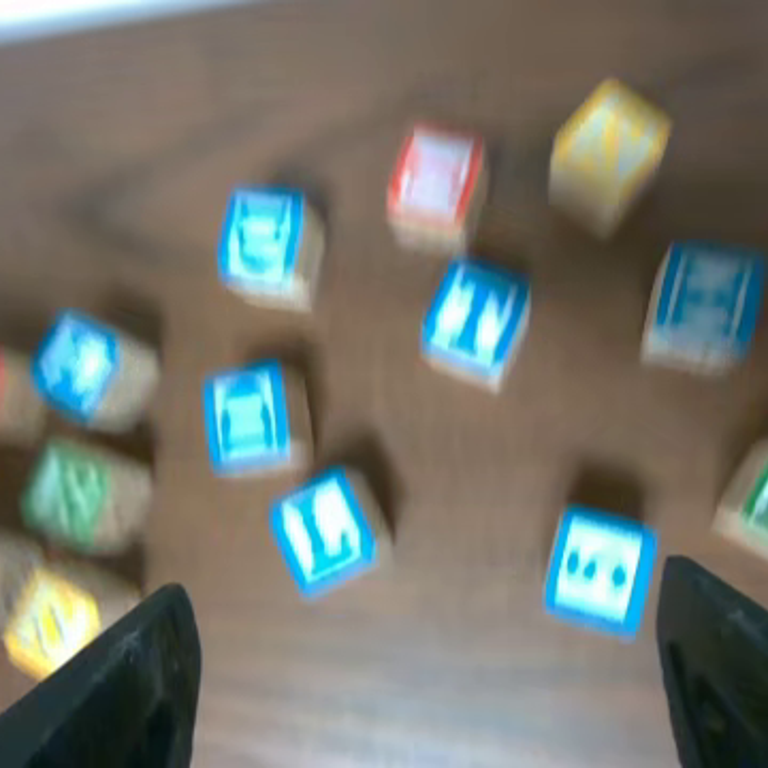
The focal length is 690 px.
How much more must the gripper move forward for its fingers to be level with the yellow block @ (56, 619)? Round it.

12cm.

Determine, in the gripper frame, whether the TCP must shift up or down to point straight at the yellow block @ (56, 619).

Down.

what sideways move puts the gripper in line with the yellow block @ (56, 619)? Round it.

13cm to the left.

